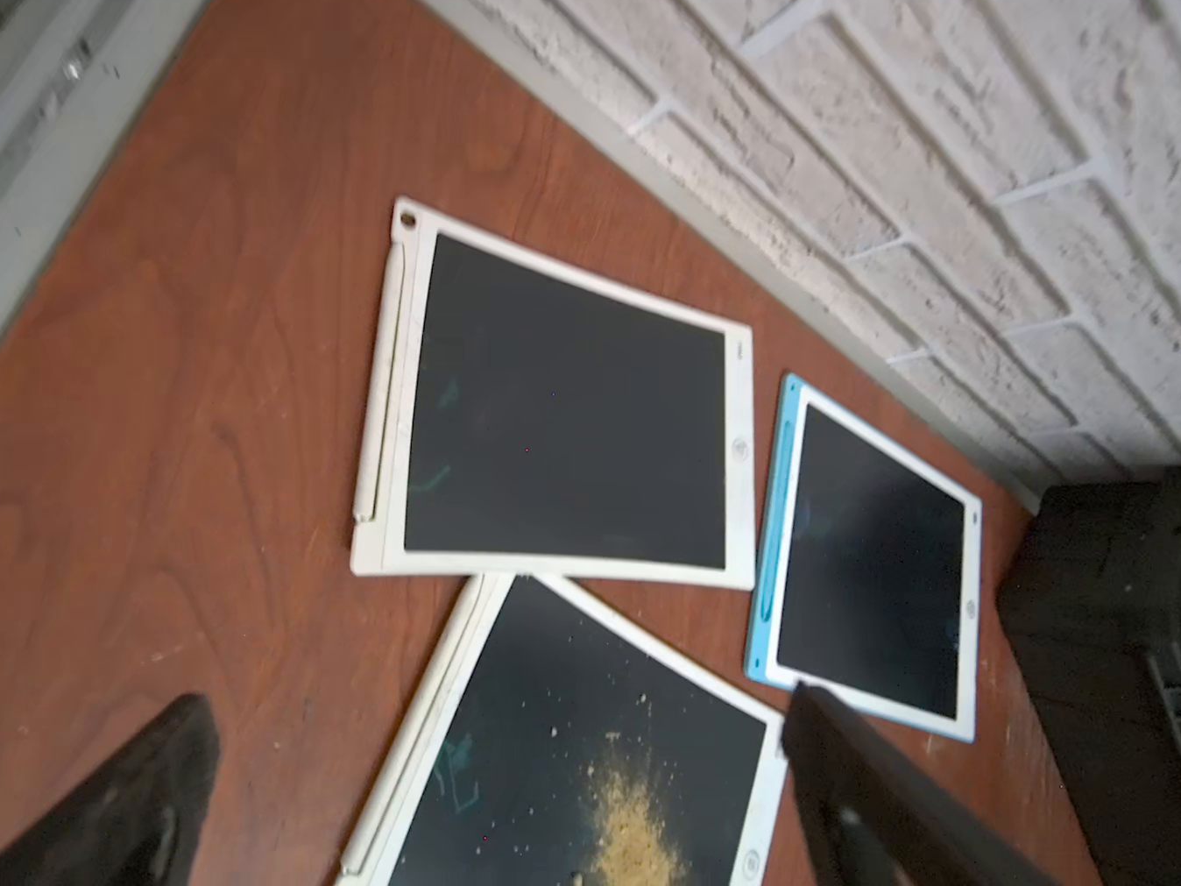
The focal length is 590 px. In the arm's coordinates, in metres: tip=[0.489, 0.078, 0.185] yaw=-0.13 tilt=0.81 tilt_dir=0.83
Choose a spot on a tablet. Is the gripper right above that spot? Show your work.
Tablet: pixel (866, 603)
Spot straight below the gripper: (289, 577)
Gap right in the picture ≈ 0.402 m
Gap up in the picture ≈ -0.047 m
Picture right, in the arm's axes = (cos(yaw), sin(yaw)) = (cos(-0.13), sin(-0.13)) = (0.992, -0.130)
Picture up, in the arm's axes = (-sin(yaw), cos(yaw)) = (0.130, 0.992)
Move = gap right * picture right + gap up * picture up = 0.402 * (0.992, -0.130) + (-0.047) * (0.130, 0.992) = (0.393, -0.099) m
New position = tip + move = (0.489, 0.078) + (0.393, -0.099) = (0.882, -0.021) m
Length of the move = sqrt(0.393^2 + (-0.099)^2) = 0.405 m
Lined up (within 0.02 m)? 0.405 >= 0.02, so no
